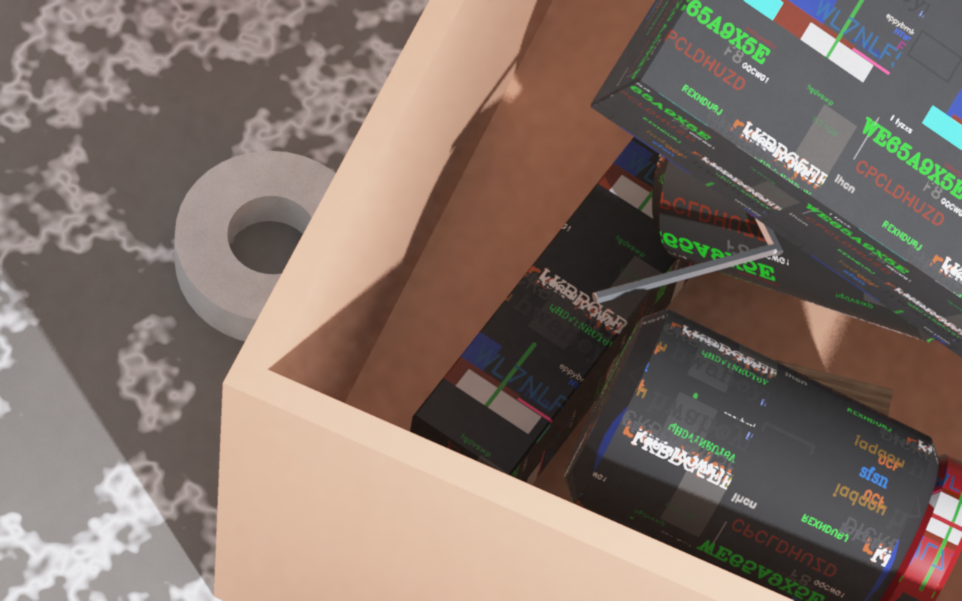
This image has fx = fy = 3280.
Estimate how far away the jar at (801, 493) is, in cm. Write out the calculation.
Physical size ≈ 12.4 cm
Opposite edges: (599, 395), (952, 567)
Apparent size = sqrt((952 - 599)^2 + (567 - 395)^2) = 393 px
Distance from the camera = focal length * physical size / apparent size = 3280 * 12.4 / 393 = 103.5 cm
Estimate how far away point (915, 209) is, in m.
0.99
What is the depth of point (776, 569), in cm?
103.1
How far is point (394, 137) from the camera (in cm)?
102.7
